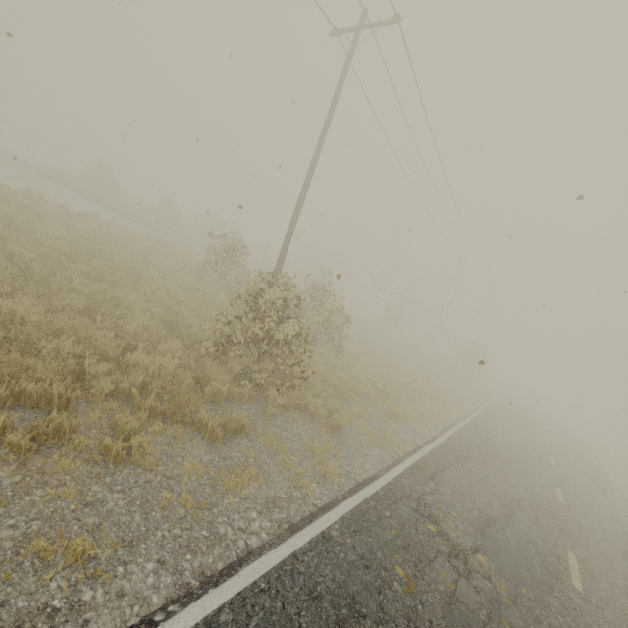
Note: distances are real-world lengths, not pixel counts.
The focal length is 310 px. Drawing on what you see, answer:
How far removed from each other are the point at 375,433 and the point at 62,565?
7.38m

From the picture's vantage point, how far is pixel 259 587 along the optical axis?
3457 millimetres

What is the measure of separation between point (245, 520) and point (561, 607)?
568cm

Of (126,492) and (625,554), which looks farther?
(625,554)

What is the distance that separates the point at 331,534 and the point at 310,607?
3.82 ft

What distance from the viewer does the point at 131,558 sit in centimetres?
329

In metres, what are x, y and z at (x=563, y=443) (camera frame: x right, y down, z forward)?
(16.47, 8.51, 20.70)

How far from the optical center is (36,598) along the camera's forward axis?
2.69m

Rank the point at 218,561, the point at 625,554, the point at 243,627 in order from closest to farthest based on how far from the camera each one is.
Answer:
the point at 243,627, the point at 218,561, the point at 625,554

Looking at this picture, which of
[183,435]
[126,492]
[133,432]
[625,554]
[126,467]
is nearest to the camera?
[126,492]

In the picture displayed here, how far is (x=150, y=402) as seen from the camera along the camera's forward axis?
5191mm

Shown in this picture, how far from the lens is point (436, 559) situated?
5.05 metres

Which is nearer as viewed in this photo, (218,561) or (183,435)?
(218,561)

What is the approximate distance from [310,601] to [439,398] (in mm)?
14122

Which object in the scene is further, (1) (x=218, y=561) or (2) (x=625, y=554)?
(2) (x=625, y=554)

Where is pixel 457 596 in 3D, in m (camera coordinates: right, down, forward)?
(2.08, 4.09, 4.55)

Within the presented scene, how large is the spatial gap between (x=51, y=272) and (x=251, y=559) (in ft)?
27.6

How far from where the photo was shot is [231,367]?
8.23 m

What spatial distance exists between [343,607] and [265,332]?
5.65 metres

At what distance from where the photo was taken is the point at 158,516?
383 cm

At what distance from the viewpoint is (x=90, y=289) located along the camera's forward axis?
8.17 metres

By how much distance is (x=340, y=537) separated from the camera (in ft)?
15.2
